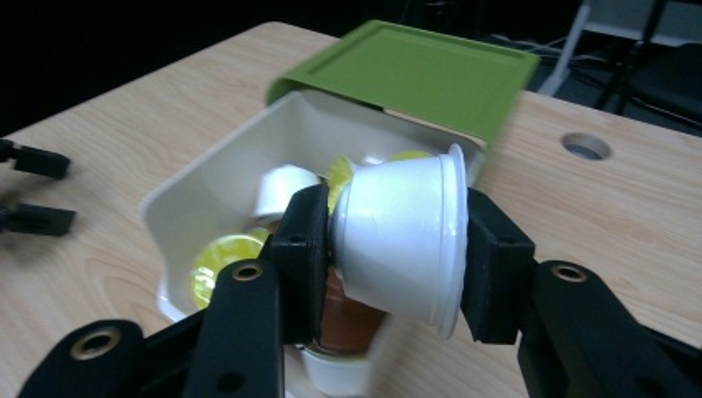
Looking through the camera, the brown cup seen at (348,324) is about 168 millimeters away.
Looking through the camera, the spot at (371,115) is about 226 millimeters away.
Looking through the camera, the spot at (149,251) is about 295 millimeters away.
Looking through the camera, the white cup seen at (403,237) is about 85 millimeters away.
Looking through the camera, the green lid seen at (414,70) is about 243 millimeters away.
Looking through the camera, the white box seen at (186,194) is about 200 millimeters away.
